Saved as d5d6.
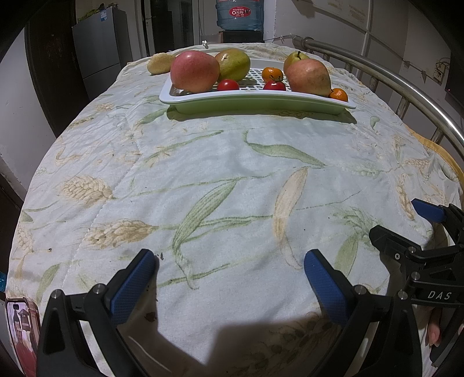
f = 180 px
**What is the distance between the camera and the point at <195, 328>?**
8.0 centimetres

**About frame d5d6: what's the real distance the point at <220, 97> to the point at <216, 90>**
5.0 centimetres

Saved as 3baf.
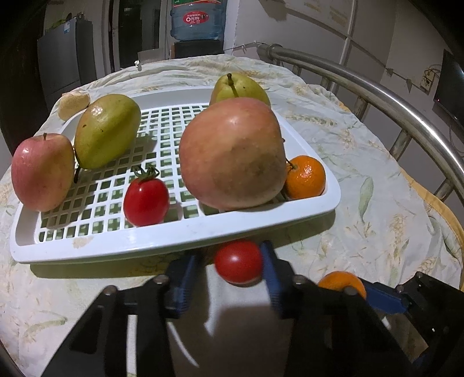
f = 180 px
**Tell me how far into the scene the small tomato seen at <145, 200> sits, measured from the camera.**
10.0 centimetres

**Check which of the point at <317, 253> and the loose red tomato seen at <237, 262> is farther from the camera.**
the point at <317, 253>

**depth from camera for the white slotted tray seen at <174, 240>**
8.9 centimetres

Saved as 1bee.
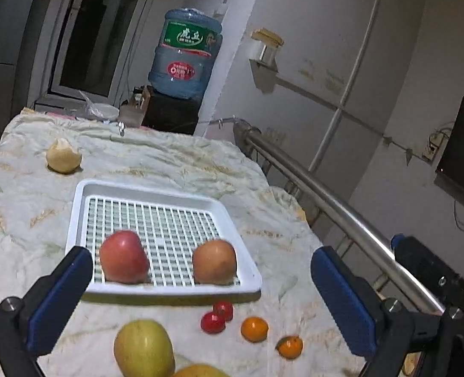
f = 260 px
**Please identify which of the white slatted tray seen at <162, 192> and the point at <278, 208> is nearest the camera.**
the white slatted tray seen at <162, 192>

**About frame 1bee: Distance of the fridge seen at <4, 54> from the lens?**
115.1 centimetres

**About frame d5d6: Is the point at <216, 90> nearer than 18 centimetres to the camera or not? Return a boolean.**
false

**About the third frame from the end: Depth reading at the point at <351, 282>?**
9.1 centimetres

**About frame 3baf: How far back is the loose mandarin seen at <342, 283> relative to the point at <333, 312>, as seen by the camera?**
2.5 centimetres

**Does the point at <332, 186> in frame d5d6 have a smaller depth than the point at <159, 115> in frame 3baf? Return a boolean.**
true

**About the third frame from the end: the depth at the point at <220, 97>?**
18.8 centimetres

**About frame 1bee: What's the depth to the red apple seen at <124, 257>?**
30.3 centimetres

